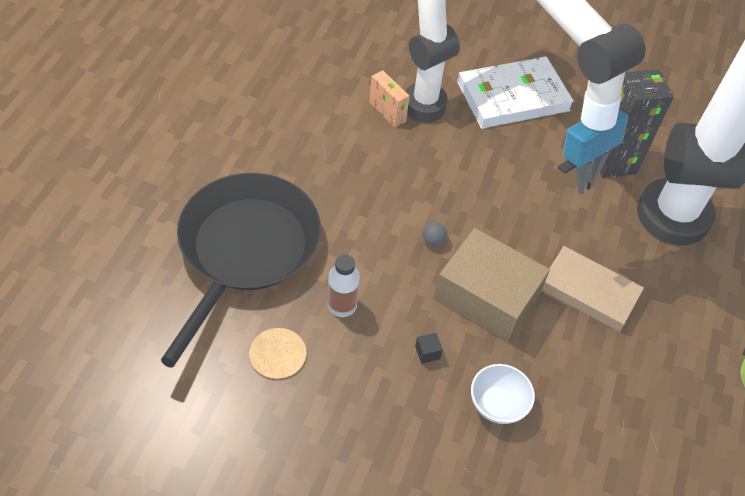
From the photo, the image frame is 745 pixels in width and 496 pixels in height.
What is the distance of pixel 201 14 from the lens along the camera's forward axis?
1838 millimetres

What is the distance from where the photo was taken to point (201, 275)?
4.813 ft

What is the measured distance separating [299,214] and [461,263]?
30.5 cm

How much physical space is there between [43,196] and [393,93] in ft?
2.14

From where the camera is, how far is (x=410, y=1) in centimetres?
190.5

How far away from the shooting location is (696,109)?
1769 mm

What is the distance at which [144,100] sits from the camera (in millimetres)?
1687

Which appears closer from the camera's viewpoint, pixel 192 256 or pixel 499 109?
pixel 192 256

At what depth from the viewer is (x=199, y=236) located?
1.51m

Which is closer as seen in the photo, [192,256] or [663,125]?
[192,256]

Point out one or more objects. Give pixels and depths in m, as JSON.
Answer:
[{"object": "box", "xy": [592, 288], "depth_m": 1.471}]

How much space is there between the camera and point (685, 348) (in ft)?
4.75

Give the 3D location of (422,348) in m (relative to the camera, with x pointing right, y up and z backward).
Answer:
(0.078, -0.158, -1.378)

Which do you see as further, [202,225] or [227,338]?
[202,225]

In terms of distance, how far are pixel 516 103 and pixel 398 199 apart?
0.33 meters

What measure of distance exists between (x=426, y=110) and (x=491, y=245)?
1.163 feet

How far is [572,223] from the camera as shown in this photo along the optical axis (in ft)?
5.19

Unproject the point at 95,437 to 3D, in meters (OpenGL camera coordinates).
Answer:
(-0.408, -0.279, -1.293)
